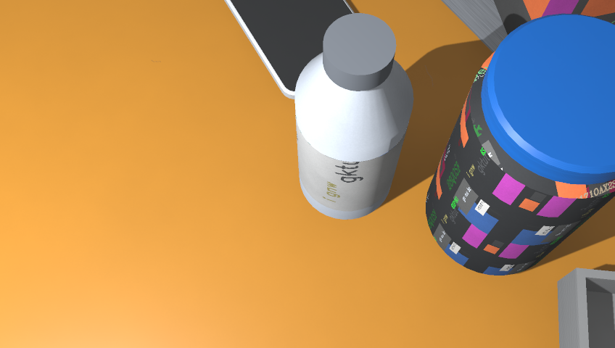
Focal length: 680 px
Compare the depth of the spot at pixel x=195, y=113 and the bottle seen at x=352, y=117; which is closer to the camera?
=> bottle seen at x=352, y=117
Quick check: how far is the jar seen at x=529, y=146 from the spot at pixel x=518, y=248, in inches?
=> 4
which one closer to camera, the jar seen at x=529, y=146 or the spot at pixel x=285, y=162?
=> jar seen at x=529, y=146
How far is the spot at pixel x=310, y=176 from where the picture was taken, in inches?
=> 14
Could you check which is nearer to the camera, the spot at pixel x=252, y=8 or the spot at pixel x=609, y=39?
=> spot at pixel x=609, y=39
